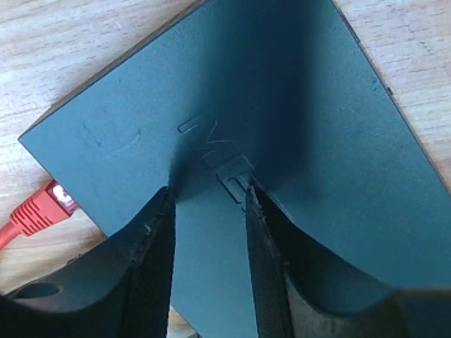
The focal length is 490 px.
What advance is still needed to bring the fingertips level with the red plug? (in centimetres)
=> 1.0 cm
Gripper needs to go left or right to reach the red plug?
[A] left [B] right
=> A
